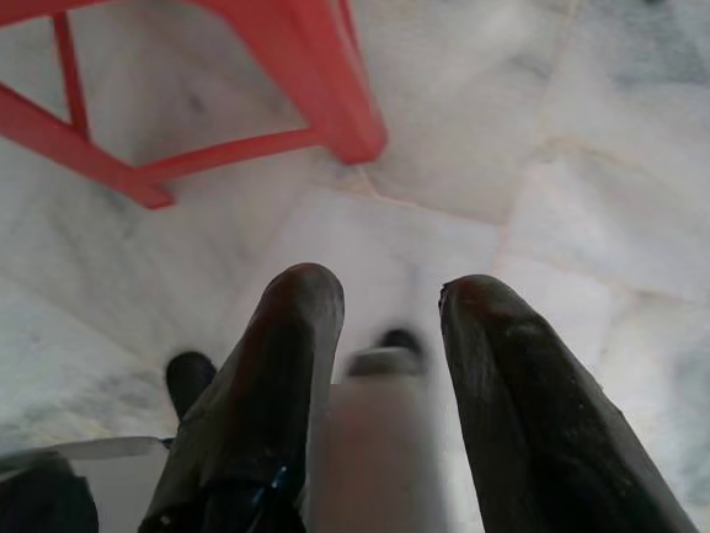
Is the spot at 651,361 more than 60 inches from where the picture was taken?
nope
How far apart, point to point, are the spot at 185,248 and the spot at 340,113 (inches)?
12.5
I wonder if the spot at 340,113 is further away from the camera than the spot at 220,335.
nope
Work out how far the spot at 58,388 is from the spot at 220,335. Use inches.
9.5
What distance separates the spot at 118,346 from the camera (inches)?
27.4
